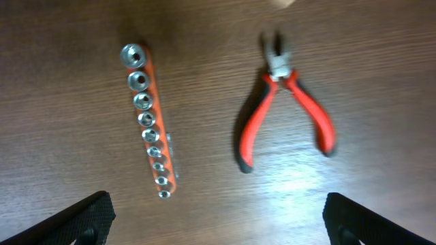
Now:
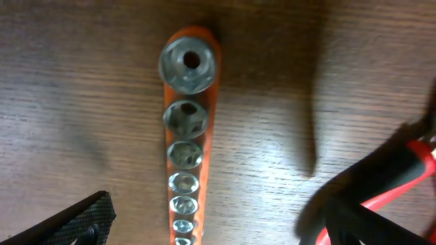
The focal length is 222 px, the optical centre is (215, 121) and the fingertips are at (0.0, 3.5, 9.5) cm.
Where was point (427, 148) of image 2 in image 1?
[268, 76]
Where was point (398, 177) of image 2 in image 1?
[262, 98]
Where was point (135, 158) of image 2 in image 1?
[123, 126]
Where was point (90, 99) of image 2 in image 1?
[94, 94]
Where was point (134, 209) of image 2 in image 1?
[129, 166]
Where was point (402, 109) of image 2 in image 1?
[252, 61]
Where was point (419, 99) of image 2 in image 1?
[257, 53]
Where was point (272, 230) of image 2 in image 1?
[220, 161]
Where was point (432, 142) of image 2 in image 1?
[269, 72]
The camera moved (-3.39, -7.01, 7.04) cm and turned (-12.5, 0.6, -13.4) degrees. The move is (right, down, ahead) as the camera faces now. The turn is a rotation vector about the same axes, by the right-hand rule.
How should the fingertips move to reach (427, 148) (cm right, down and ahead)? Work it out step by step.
Same point in image 1: (268, 76)
Lens distortion: small
Without the rotation = (268, 76) rotated by (12.5, -0.6, 13.4) degrees = (284, 38)
Disparity in x = 284 - 427 = -143 px
Pixels from centre = 284 - 215 = 69 px
Depth = (focal length * move right - pixels from centre * move ahead) / disparity = (222 * (-3.39) - 69 * 7.04) / (-143) = (-752.58 - 485.76) / (-143) = -1238.34 / (-143) = 8.7 cm
Right of the camera = (x - centre x) * depth / focal length = (427 - 215) * 8.7 / 222 = 8.3 cm
Down from the camera = (y - centre y) * depth / focal length = (148 - 121) * 8.7 / 222 = 1.1 cm
Offset = (right, down, depth) - fingertips = (8.3, 1.1, 8.7) - (0.0, 3.5, 9.5) = (8.3, -2.4, -0.8) cm
Between the fingers? no
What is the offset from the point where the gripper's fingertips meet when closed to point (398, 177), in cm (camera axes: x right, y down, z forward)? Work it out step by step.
Same point in image 1: (262, 98)
Lens distortion: small
Without the rotation = (262, 98) rotated by (12.5, -0.6, 13.4) degrees = (272, 60)
Disparity in x = 272 - 398 = -126 px
Pixels from centre = 272 - 215 = 57 px
Depth = (focal length * move right - pixels from centre * move ahead) / disparity = (222 * (-3.39) - 57 * 7.04) / (-126) = (-752.58 - 401.28) / (-126) = -1153.86 / (-126) = 9.2 cm
Right of the camera = (x - centre x) * depth / focal length = (398 - 215) * 9.2 / 222 = 7.6 cm
Down from the camera = (y - centre y) * depth / focal length = (177 - 121) * 9.2 / 222 = 2.3 cm
Offset = (right, down, depth) - fingertips = (7.6, 2.3, 9.2) - (0.0, 3.5, 9.5) = (7.6, -1.2, -0.3) cm
Between the fingers? no
